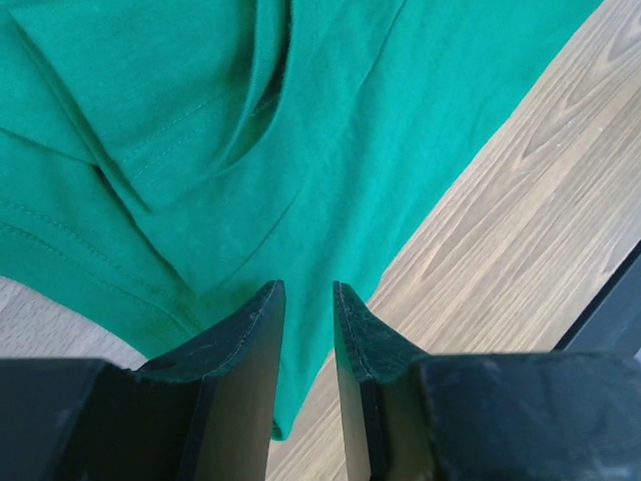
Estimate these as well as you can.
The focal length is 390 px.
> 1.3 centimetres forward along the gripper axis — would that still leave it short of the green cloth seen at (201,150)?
yes
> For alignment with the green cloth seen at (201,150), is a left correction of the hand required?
yes
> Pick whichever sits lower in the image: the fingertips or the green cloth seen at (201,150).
the fingertips
